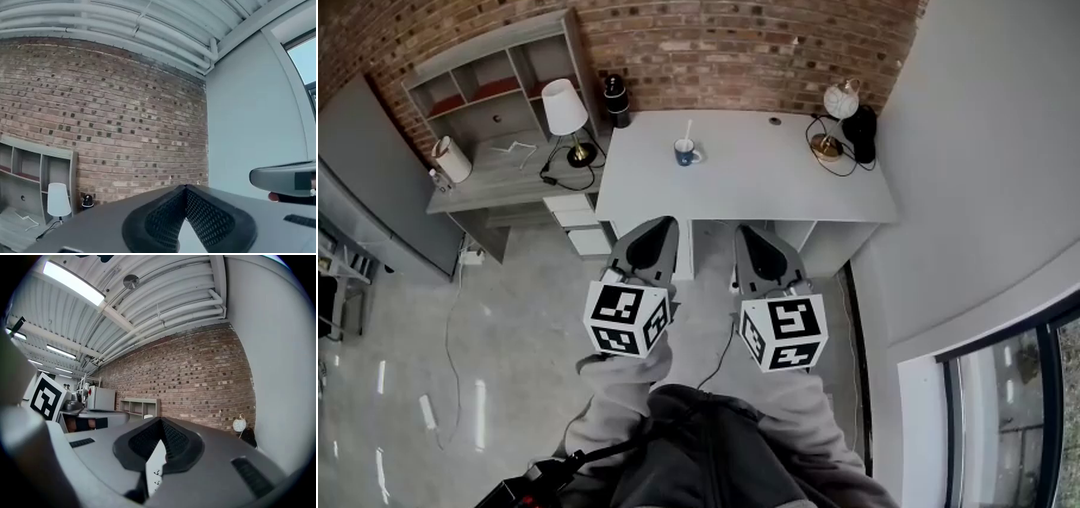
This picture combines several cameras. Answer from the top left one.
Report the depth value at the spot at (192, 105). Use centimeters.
138.5 cm
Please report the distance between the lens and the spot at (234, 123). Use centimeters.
103.6 cm
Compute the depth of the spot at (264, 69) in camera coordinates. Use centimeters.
77.3 cm
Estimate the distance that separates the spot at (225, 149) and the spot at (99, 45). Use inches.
76.3 in
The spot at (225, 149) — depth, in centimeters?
108.3 cm
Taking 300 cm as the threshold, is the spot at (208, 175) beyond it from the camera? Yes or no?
no
